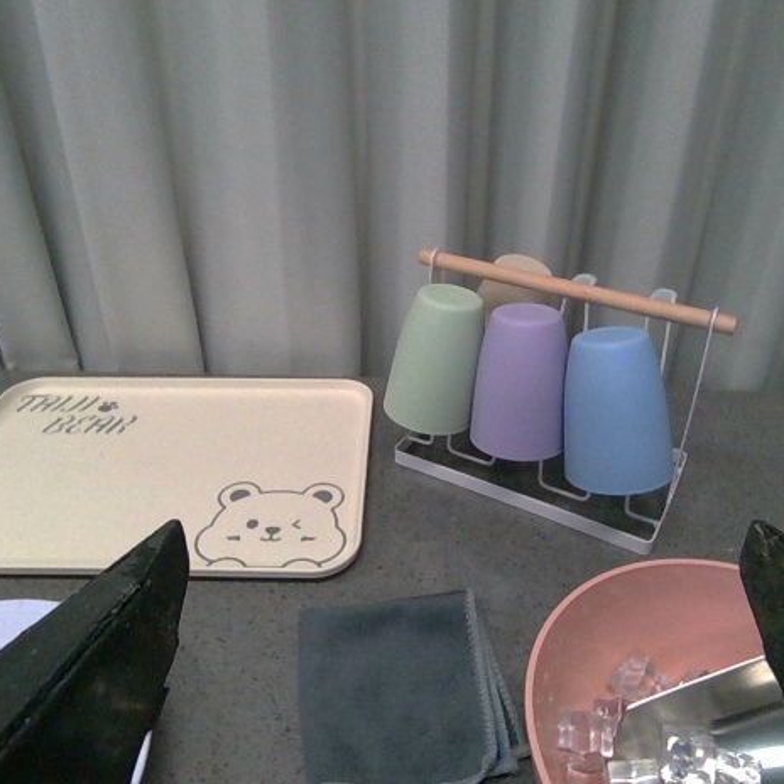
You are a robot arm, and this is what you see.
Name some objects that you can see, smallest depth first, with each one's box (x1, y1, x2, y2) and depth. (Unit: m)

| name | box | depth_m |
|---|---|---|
| clear ice cube | [558, 710, 603, 754] | 0.343 |
| clear ice cube | [595, 698, 625, 759] | 0.358 |
| clear ice cube | [610, 657, 661, 703] | 0.369 |
| pink bowl | [525, 559, 764, 784] | 0.380 |
| dark gray cloth | [299, 590, 529, 784] | 0.402 |
| blue cup | [564, 326, 674, 495] | 0.464 |
| purple cup | [470, 302, 568, 461] | 0.497 |
| cup drying rack | [394, 250, 737, 554] | 0.529 |
| green cup | [384, 284, 485, 436] | 0.533 |

